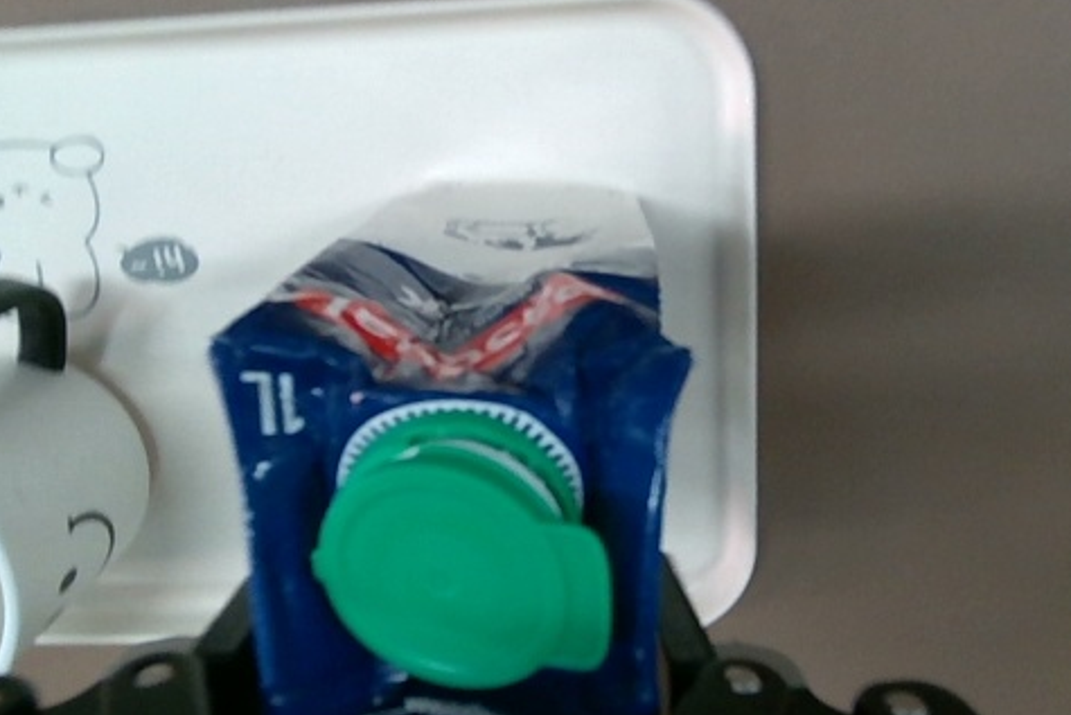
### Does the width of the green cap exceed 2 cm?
Yes.

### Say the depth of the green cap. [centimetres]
About 9.6 cm.

